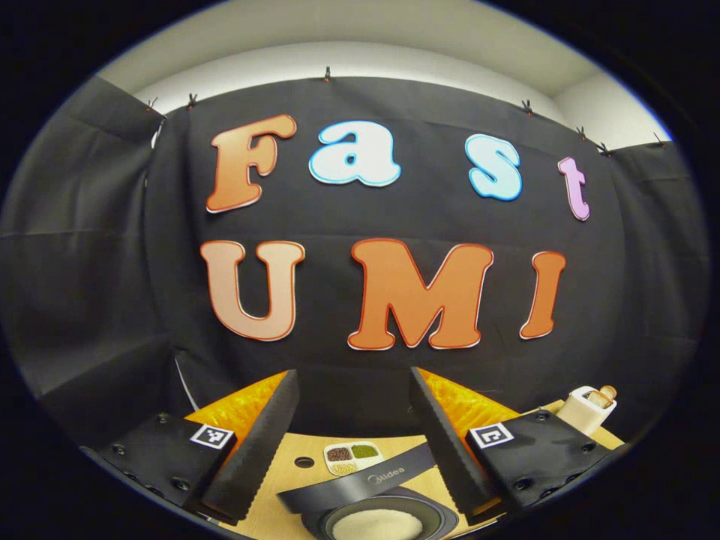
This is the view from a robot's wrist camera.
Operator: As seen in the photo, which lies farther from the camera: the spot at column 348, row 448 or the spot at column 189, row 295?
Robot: The spot at column 189, row 295
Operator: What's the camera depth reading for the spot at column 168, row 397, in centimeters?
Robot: 50.2 centimeters
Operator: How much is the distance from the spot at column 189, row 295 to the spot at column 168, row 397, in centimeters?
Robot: 43.6 centimeters
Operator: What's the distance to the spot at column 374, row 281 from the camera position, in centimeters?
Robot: 56.0 centimeters
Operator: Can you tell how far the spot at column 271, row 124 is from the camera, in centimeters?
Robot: 54.2 centimeters
